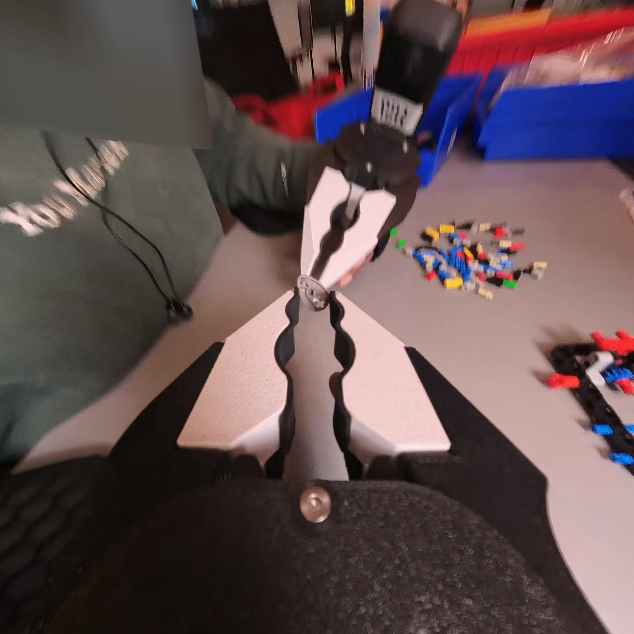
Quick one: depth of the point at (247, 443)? Its depth is about 6.4 centimeters.
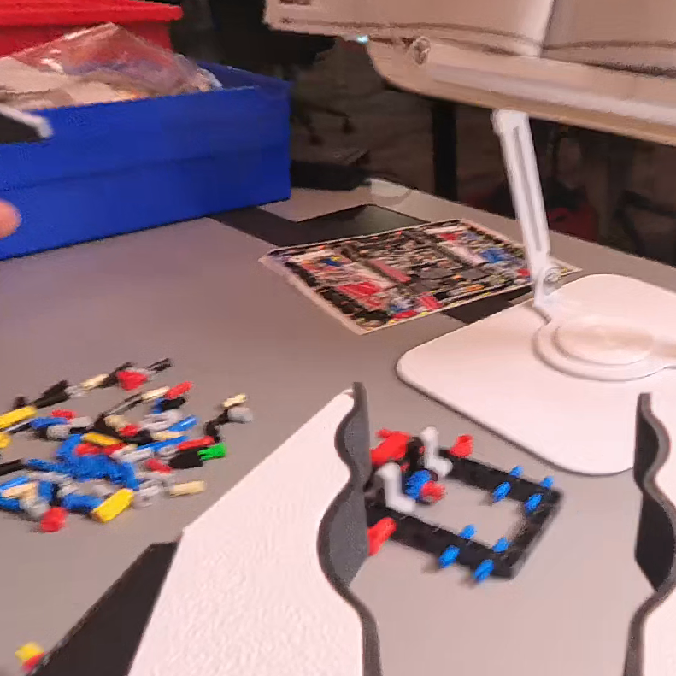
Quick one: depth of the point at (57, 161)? Its depth is about 62.6 centimeters.
